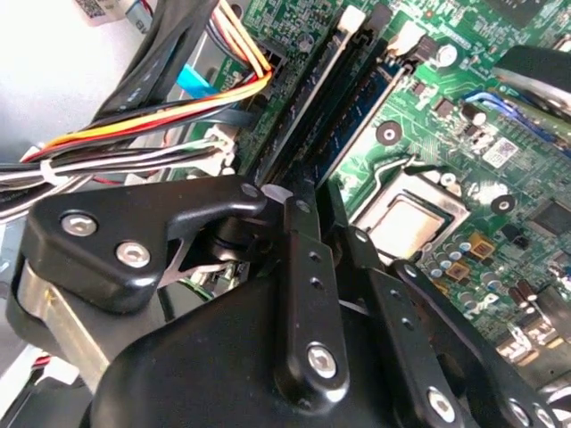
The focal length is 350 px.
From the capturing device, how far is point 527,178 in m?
0.174

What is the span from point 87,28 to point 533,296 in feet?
0.895

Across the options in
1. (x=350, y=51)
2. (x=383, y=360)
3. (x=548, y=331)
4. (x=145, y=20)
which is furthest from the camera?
(x=548, y=331)

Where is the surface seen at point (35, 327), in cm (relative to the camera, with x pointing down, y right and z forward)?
(2.7, -5.7, 8.0)

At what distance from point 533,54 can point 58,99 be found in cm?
20.4

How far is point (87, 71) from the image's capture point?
0.170 meters

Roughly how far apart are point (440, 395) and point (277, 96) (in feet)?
0.419

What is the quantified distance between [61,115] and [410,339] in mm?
193

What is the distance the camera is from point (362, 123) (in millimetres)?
138

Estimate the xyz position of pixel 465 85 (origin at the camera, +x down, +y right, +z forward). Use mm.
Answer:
(-54, 78, 151)

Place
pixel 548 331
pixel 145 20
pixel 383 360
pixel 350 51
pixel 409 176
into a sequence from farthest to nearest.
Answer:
pixel 548 331
pixel 409 176
pixel 350 51
pixel 145 20
pixel 383 360

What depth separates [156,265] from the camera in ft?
0.239

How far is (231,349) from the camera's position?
6.7 centimetres

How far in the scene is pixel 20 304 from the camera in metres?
0.079

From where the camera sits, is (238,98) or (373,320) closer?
(373,320)

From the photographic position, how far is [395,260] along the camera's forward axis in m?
0.124

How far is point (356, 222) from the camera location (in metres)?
0.186

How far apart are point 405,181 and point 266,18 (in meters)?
0.096

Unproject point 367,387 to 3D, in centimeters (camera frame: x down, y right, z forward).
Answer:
(3.6, 1.7, 7.2)

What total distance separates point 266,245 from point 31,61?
153mm

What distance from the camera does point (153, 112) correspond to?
11.2 cm

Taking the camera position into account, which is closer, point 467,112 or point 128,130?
point 128,130
